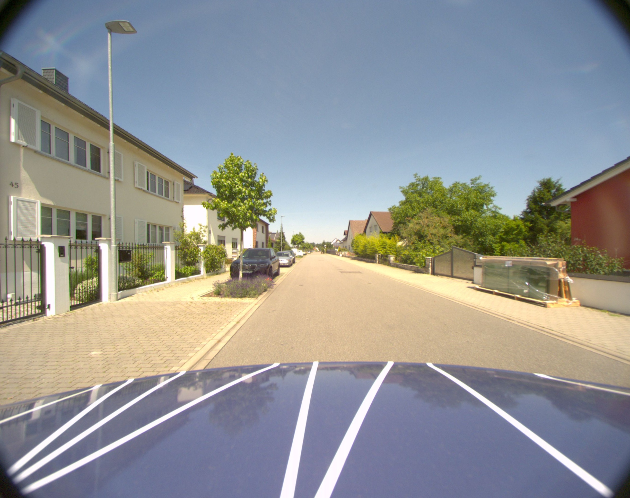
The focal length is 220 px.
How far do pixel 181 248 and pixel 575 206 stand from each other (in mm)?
18772

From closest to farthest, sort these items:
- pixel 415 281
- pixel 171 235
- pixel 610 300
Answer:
1. pixel 610 300
2. pixel 415 281
3. pixel 171 235

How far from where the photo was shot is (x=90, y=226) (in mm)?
9040

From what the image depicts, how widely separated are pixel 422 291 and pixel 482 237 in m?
18.6

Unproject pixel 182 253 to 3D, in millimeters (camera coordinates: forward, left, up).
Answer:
(12635, 7660, -149)

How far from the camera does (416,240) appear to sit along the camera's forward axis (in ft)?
52.5

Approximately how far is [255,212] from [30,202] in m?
6.85

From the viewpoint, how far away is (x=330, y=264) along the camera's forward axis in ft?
76.0

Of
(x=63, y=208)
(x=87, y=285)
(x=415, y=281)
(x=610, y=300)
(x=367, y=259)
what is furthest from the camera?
(x=367, y=259)

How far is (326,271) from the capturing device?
55.1 feet

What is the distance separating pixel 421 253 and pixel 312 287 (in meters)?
8.77

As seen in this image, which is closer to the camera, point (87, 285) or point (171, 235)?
point (87, 285)

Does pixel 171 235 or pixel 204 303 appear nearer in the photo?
pixel 204 303

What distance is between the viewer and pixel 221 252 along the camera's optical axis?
14.2 meters

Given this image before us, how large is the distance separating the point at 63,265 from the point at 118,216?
5.97 m

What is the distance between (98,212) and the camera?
9198 millimetres

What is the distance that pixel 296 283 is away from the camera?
1108 cm

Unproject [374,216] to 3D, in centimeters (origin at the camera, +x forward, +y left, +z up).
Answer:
(3850, -1022, 617)

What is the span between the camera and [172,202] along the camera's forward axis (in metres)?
14.1

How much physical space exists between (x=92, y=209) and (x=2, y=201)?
2.66 meters

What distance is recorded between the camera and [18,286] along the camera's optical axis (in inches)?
261

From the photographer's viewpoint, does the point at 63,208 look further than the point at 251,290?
Yes

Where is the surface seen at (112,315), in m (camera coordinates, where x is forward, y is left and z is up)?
(5.67, 5.21, -1.64)
